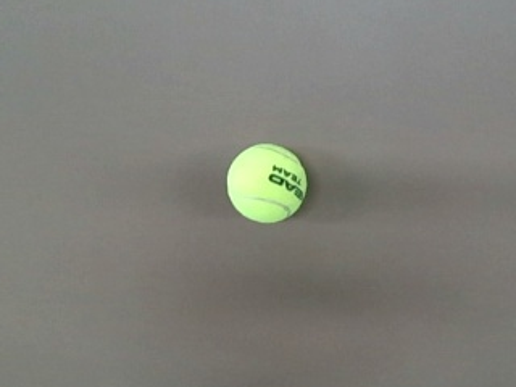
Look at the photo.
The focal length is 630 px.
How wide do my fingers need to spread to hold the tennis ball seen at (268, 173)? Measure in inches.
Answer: around 2.4 inches
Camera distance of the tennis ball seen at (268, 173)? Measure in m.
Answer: around 0.494 meters
